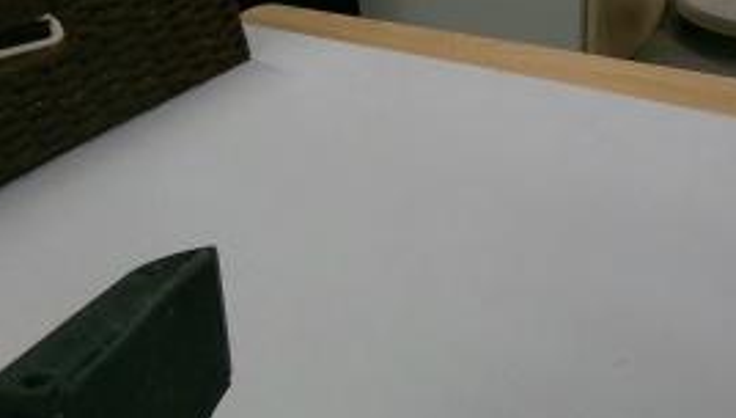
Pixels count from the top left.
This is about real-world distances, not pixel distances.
How far would I have to move to get from pixel (78, 34) to pixel (553, 42) in a straight line? A rough figure will do.
Answer:
roughly 1312mm
How far would I have to move to get from pixel (350, 155) to pixel (226, 166) in a straight line? A rough figure will do.
Answer:
roughly 86mm
How far would I have to move to get from pixel (149, 42) to pixel (111, 347) in a straight line? A rough figure will do.
Answer:
roughly 476mm
which is nearer, pixel (226, 166) or pixel (111, 347)
Answer:
pixel (111, 347)
What's the distance from my viewpoint to pixel (149, 42)? A rough figure will do.
Answer:
roughly 500mm
